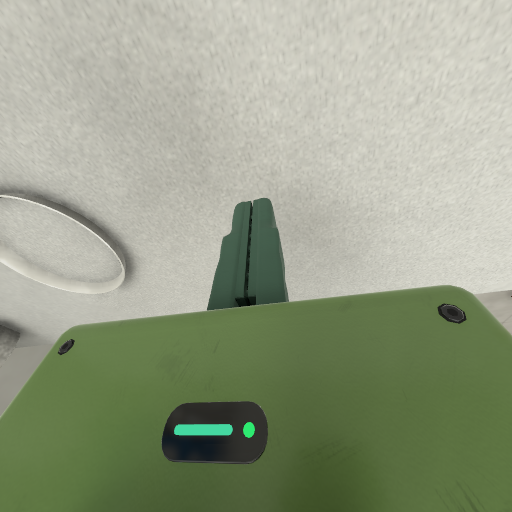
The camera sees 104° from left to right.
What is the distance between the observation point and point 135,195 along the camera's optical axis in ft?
0.74

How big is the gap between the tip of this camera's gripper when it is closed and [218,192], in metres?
0.10

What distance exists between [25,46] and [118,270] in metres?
0.25

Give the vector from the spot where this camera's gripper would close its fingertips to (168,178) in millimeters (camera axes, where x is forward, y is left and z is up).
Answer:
(70, 94, 43)

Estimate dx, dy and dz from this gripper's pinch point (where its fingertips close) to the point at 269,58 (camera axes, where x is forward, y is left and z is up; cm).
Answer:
(0.6, -1.0, 10.7)

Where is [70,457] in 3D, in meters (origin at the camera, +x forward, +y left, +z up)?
(0.037, 0.034, -0.037)

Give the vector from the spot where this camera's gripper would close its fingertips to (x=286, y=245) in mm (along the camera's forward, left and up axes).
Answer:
(131, -41, -25)

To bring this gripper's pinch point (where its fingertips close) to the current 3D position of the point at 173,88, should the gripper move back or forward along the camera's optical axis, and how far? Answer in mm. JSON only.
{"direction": "forward", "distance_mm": 19}

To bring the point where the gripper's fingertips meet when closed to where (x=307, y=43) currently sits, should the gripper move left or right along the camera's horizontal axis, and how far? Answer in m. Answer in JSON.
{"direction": "right", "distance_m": 0.036}

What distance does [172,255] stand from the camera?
29.1 centimetres

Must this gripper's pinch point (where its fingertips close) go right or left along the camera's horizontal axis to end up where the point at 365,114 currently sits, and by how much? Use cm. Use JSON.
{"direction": "right", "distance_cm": 9.3}

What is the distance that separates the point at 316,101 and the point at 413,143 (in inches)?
3.94

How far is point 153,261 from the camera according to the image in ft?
0.99

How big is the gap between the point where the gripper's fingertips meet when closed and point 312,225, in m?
0.13

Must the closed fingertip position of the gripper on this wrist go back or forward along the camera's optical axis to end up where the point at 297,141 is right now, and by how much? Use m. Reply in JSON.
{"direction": "forward", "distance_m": 0.043}

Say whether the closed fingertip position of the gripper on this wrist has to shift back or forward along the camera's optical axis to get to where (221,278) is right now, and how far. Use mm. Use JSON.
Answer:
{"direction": "back", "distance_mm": 63}

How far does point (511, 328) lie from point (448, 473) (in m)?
3.11

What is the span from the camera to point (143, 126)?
17.9 centimetres

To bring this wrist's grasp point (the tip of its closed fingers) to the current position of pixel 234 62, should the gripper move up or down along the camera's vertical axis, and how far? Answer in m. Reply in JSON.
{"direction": "up", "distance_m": 0.106}

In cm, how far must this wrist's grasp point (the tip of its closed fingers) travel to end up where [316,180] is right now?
10.1
